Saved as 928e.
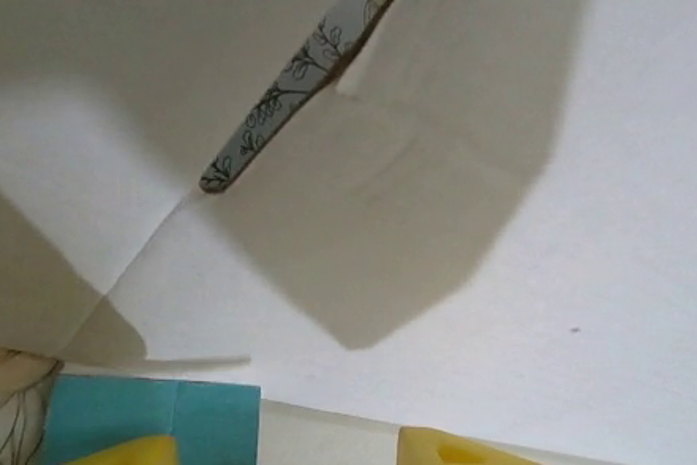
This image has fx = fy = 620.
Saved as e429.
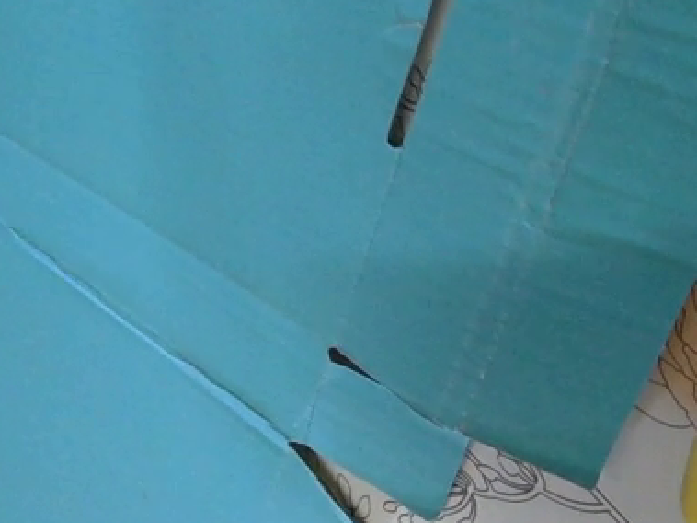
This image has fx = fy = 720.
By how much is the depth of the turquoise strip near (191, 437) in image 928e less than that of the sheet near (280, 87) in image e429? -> 63 millimeters
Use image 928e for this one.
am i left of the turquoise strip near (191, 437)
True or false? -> false
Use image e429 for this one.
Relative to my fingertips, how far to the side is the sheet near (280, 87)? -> left by 9 millimeters
